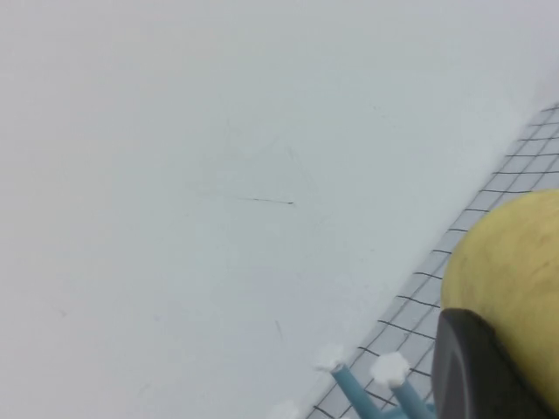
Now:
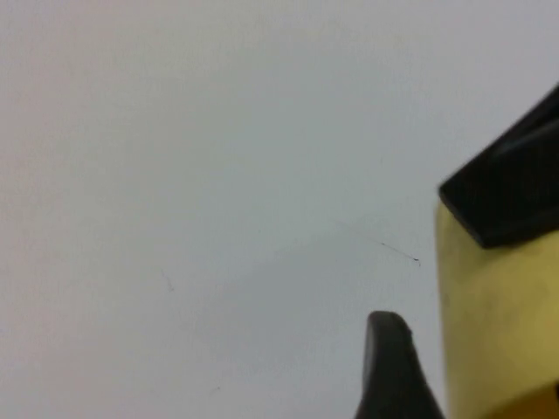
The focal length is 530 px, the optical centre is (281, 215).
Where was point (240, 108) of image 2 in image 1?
[66, 110]
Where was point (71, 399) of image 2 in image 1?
out of view
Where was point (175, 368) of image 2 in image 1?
[86, 380]
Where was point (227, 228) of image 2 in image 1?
[93, 232]
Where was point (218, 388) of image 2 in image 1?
[135, 381]
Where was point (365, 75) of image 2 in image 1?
[184, 42]
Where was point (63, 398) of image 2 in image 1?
out of view
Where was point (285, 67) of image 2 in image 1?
[99, 55]
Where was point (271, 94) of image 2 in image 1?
[93, 87]
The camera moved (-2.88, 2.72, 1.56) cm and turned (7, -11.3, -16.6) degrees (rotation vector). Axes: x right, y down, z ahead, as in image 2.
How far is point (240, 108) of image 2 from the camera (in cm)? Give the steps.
Match in image 1: (66, 110)
Lens distortion: small
Without the rotation = (66, 110) rotated by (-7, 11.3, 16.6) degrees = (208, 141)
Disparity in y = 141 - 108 = 33 px
Pixels from centre = 141 - 215 = -74 px
Depth = (focal length · move down - pixels from centre · move ahead) / disparity = (530 · 2.72 - (-74) · 1.56) / 33 = (1441.6 - (-115.44)) / 33 = 1557.04 / 33 = 47.2 cm
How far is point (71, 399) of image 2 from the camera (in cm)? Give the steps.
Match in image 1: out of view, so can't triangulate
Depth ≈ 43.1 cm
